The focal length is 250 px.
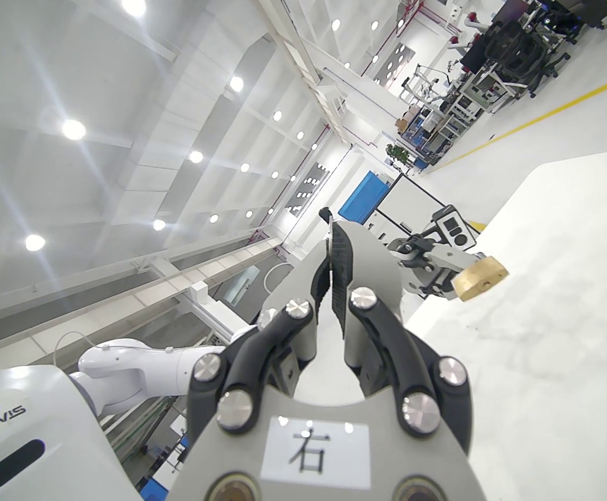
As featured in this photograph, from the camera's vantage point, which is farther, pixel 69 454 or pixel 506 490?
pixel 69 454

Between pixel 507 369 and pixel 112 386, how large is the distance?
685 mm

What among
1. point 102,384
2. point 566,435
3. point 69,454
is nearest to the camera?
point 566,435

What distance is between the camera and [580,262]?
0.28 m

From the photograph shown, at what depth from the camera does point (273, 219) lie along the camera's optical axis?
304.49 inches

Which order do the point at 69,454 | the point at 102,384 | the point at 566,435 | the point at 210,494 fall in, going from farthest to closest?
the point at 102,384, the point at 69,454, the point at 566,435, the point at 210,494

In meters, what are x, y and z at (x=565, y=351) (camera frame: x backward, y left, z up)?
(-0.236, -0.273, -0.107)

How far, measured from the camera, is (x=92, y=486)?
322 millimetres

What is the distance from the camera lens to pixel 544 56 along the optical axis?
9.325 feet

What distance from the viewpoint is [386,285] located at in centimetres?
10.7

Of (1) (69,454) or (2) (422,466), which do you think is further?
(1) (69,454)

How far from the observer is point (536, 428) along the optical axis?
217 mm

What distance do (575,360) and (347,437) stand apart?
307mm

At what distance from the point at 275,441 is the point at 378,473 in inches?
1.05

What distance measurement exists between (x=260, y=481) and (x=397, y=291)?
79 millimetres

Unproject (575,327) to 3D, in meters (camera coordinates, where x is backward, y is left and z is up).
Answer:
(-0.240, -0.290, -0.084)

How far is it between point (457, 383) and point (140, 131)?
429.4cm

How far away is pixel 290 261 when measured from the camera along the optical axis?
7.51m

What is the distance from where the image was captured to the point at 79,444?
1.147ft

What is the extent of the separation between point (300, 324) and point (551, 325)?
1.124 ft

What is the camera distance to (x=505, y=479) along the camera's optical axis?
0.21 metres

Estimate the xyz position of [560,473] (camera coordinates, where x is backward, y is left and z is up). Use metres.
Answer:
(-0.174, -0.208, -0.183)

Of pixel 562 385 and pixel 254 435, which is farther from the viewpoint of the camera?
pixel 562 385
